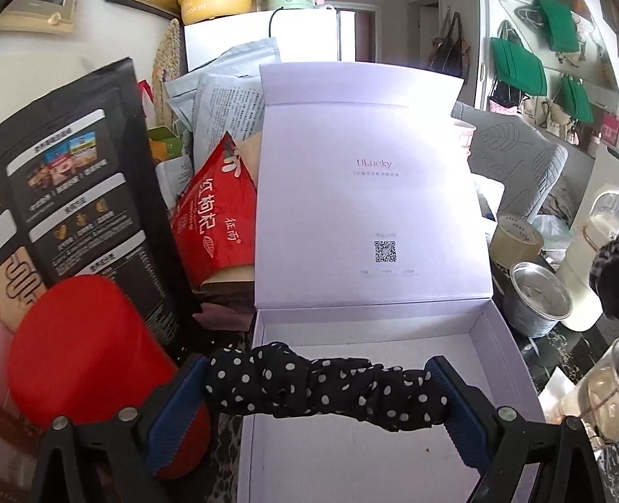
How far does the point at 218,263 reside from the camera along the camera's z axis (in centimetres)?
22.8

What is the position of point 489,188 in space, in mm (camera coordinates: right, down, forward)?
(245, -93, 311)

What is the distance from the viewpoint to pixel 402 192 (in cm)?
24.3

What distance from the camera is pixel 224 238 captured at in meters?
0.235

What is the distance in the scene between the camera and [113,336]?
100mm

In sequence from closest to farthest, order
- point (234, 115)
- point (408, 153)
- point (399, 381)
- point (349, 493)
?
point (399, 381), point (349, 493), point (408, 153), point (234, 115)

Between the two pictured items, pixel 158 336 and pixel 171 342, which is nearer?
pixel 158 336

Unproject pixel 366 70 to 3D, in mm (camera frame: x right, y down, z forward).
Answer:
(57, -191, 237)

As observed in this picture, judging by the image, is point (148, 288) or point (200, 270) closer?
point (148, 288)

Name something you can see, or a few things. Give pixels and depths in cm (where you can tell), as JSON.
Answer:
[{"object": "red canister", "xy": [88, 350], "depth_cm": 8.8}, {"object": "red snack bag", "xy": [215, 216], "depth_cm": 24.3}, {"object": "metal cup", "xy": [537, 304]}, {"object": "tape roll", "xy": [516, 239]}, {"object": "black polka-dot scrunchie", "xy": [316, 389], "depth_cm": 8.2}, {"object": "black pouch", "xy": [56, 191]}]

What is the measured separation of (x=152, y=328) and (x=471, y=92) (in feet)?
6.707

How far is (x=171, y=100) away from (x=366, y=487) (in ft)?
1.797

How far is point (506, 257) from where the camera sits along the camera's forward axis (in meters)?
0.330

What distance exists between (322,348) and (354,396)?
17.4cm

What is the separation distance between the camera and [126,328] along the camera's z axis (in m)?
0.110

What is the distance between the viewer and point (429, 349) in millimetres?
238

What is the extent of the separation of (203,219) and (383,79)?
23.6 cm

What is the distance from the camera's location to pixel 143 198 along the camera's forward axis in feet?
0.582
